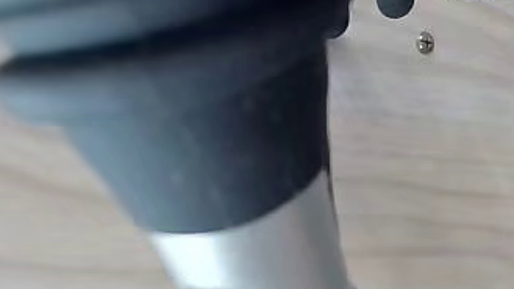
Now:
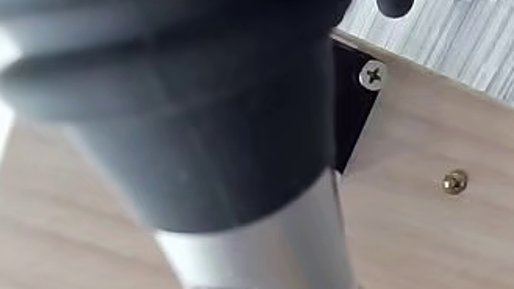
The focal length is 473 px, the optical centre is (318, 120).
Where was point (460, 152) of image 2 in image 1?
out of view
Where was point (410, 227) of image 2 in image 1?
hidden
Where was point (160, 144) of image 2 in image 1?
on the gripper
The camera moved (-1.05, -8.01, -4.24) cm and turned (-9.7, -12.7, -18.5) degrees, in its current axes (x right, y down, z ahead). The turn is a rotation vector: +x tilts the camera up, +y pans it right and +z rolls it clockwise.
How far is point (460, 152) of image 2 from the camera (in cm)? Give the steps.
In image 1: out of view, so can't triangulate
Depth by eye ≈ 18.4 cm
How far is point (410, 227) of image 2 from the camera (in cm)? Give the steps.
In image 1: hidden, so can't triangulate
Depth by eye ≈ 18.7 cm
